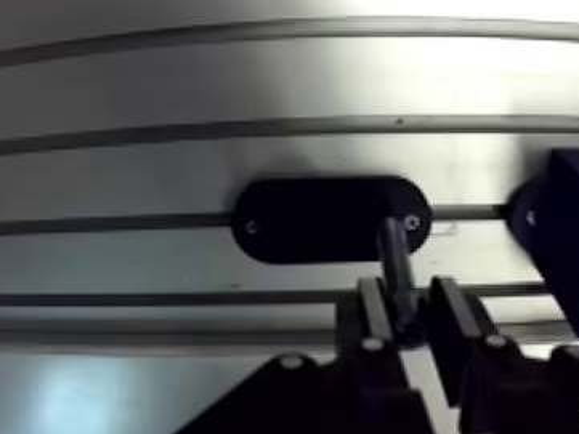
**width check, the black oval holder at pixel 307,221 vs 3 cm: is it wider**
Yes

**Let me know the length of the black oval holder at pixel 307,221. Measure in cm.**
10.4 cm

